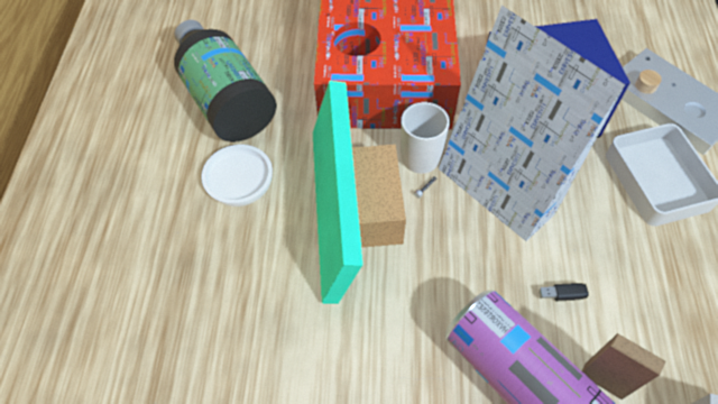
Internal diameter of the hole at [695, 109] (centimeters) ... 2
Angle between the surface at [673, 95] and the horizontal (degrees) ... 0
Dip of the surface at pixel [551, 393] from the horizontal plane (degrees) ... 20
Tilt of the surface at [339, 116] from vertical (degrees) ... 74
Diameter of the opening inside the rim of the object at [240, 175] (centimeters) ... 6
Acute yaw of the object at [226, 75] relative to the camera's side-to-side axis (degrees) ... 58
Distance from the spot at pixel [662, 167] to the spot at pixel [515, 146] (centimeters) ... 17
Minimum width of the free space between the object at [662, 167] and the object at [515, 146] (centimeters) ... 7
